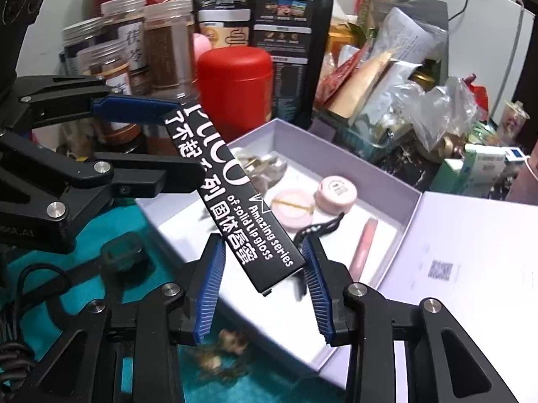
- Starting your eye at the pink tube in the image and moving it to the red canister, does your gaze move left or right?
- left
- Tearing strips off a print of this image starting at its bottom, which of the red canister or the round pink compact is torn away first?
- the round pink compact
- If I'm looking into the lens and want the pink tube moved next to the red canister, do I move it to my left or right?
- right
